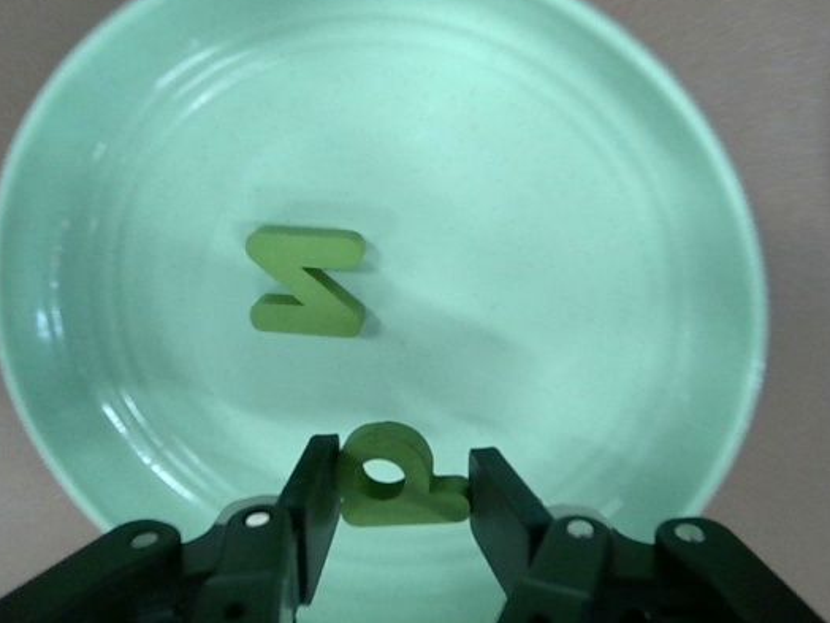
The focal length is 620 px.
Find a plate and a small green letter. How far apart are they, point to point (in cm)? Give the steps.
Plate: at (556, 279), depth ≈ 17.1 cm
Small green letter: at (292, 254), depth ≈ 16.7 cm
Gap in the image plane ≈ 7.3 cm
Depth gap = 17.1 − 16.7 = 0.4 cm
Straight-line distance = √(gap in the image plane² + depth gap²) = √(7.3² + 0.4²) = 7.3 cm
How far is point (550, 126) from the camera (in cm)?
15.6
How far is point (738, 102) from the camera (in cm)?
15.7
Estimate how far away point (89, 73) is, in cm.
13.9
